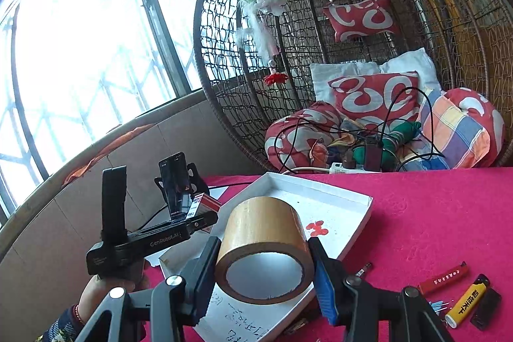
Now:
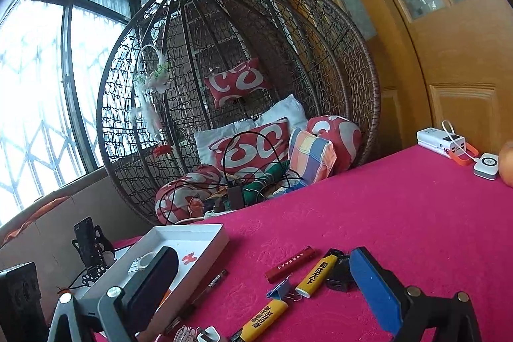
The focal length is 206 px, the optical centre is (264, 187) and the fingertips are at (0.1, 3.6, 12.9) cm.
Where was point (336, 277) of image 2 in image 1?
[479, 313]
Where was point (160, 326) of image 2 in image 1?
[280, 328]
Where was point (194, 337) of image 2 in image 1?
out of view
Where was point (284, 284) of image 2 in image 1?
[437, 306]
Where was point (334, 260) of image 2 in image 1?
[483, 291]
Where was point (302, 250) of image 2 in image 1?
[458, 266]
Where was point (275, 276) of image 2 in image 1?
[430, 292]
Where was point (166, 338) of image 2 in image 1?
out of view
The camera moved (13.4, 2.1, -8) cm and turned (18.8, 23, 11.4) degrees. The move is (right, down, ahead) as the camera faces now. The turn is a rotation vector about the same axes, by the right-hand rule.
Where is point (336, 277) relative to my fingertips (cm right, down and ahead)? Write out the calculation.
Same point in image 1: (479, 313)
Lens distortion: too large to triangulate
Depth ≈ 20.8 cm
Right of the camera ≈ 8.2 cm
Down from the camera ≈ 10.4 cm
Offset = (right, down, depth) − fingertips = (8.2, 10.4, 20.8) − (0.1, 3.6, 12.9) = (8.1, 6.8, 7.9) cm
Between the fingers? no
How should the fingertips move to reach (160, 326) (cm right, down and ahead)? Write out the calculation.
Same point in image 1: (280, 328)
Lens distortion: too large to triangulate
Depth ≈ 21.0 cm
Right of the camera ≈ -14.4 cm
Down from the camera ≈ 19.4 cm
Offset = (right, down, depth) − fingertips = (-14.4, 19.4, 21.0) − (0.1, 3.6, 12.9) = (-14.5, 15.8, 8.1) cm
Between the fingers? no
